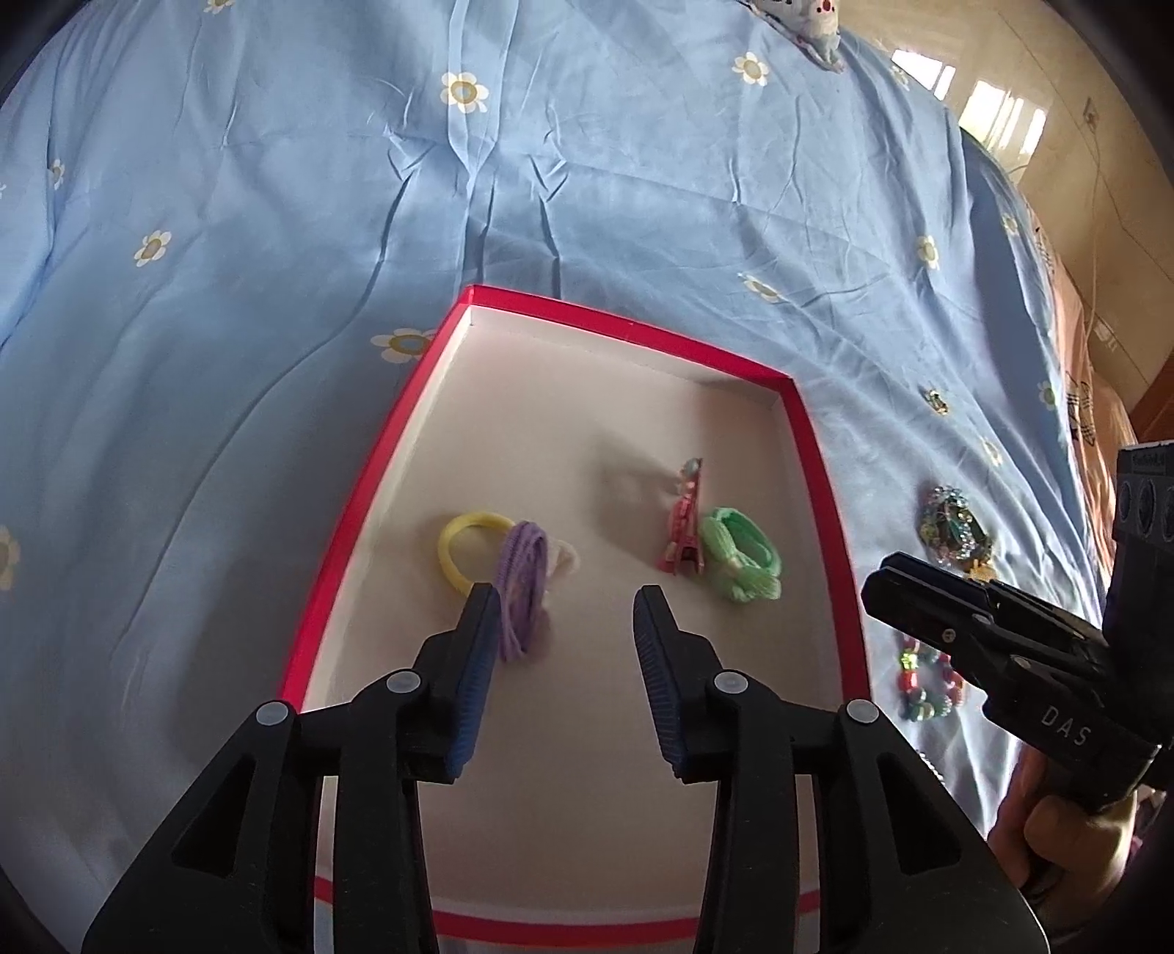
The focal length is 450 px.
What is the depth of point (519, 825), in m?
0.12
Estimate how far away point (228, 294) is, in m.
0.25
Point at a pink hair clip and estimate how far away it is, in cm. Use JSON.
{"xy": [687, 533], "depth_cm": 18.8}
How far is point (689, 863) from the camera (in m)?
0.12
